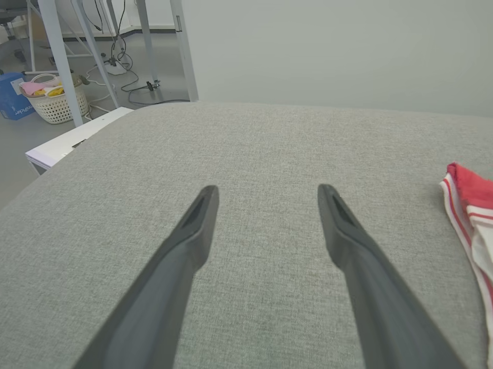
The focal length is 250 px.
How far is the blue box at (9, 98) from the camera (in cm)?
122.3
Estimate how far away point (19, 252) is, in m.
0.207
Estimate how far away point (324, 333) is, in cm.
15.3
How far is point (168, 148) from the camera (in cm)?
31.4
